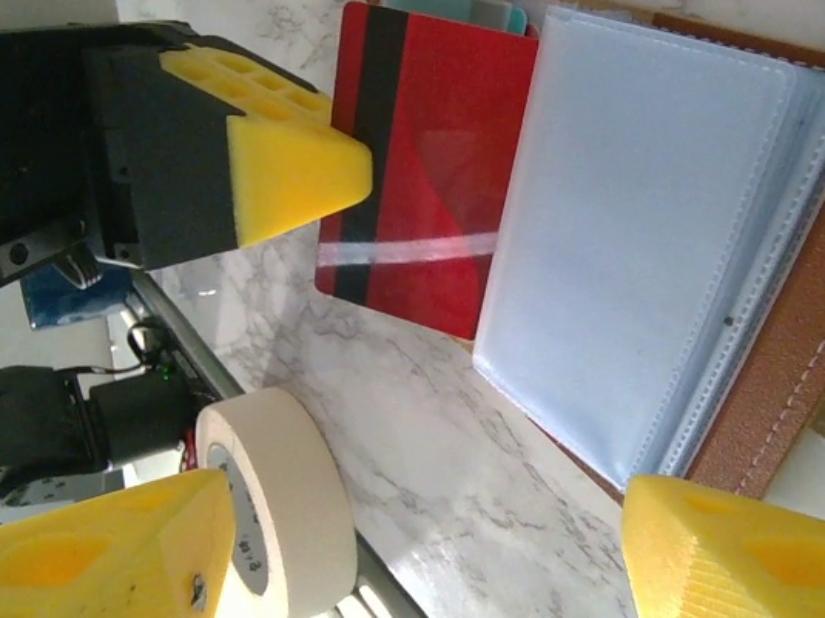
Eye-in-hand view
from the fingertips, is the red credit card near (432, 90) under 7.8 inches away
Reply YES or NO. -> YES.
